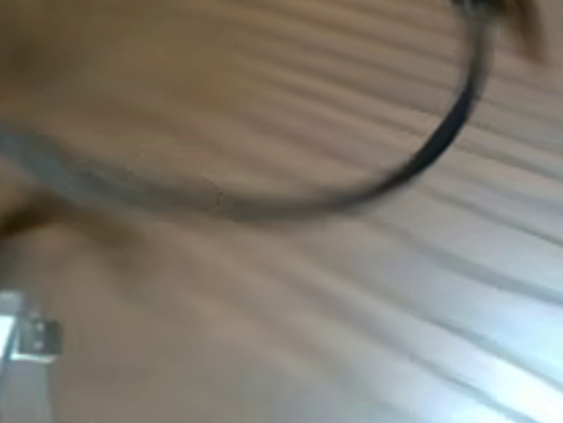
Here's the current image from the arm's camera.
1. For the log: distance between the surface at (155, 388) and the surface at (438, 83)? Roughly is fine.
6 in
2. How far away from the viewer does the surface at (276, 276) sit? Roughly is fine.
11 in
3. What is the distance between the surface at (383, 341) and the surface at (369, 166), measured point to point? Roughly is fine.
2 in
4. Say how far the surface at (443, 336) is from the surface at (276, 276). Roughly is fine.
2 in
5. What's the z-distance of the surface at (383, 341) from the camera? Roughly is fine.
10 in
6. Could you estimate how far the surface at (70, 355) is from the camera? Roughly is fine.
14 in
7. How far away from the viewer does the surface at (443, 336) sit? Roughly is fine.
10 in
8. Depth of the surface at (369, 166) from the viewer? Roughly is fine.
10 in
